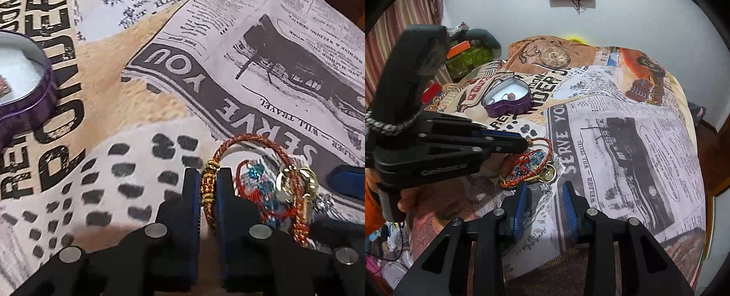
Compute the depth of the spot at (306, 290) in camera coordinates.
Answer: 2.3 inches.
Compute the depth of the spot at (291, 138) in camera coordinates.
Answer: 6.0 inches.
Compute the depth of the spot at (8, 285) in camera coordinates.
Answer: 4.6 inches.
